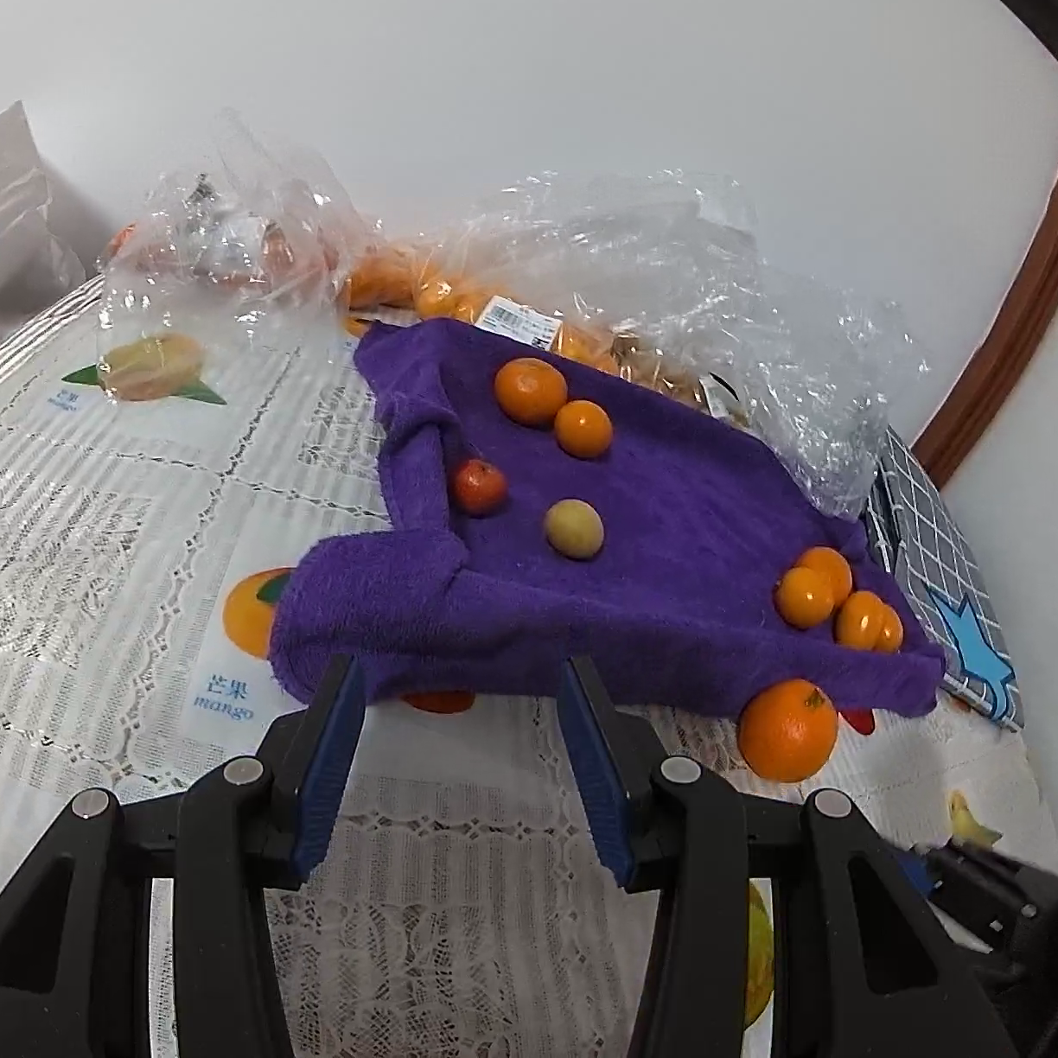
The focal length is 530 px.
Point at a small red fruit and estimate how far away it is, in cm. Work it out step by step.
Pixel: (476, 486)
Edge pixels: (479, 459), (479, 515)
Size in pixels = 515 - 459 = 56 px
Real size ~ 2.3 cm
Distance from the camera = focal length * real size / size in pixels = 530 * 2.3 / 56 = 21.8 cm
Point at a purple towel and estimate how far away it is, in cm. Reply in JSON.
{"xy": [448, 599], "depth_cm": 14.1}
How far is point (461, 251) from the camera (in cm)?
38.1
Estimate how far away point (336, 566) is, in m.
0.140
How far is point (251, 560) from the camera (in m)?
0.170
